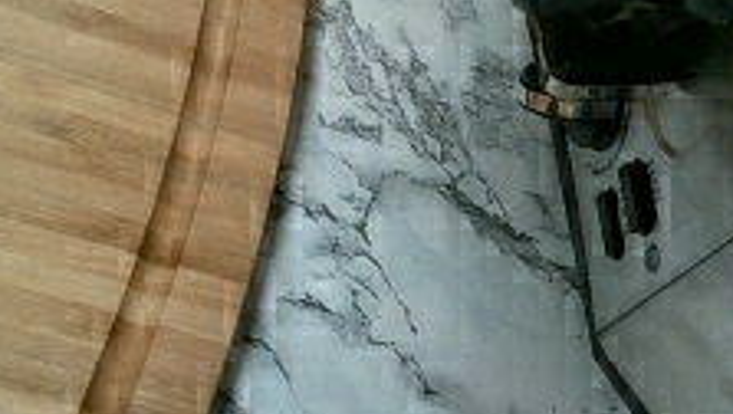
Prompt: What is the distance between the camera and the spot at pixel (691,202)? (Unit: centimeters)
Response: Roughly 19.3cm

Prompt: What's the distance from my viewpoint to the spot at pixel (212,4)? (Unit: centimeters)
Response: Roughly 26.8cm

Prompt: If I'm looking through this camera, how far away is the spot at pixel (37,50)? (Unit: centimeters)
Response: Roughly 25.5cm

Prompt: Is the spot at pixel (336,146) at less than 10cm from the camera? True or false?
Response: False

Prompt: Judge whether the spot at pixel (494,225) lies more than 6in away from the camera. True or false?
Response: True

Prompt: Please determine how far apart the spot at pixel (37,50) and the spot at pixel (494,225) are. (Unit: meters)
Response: Roughly 0.125m

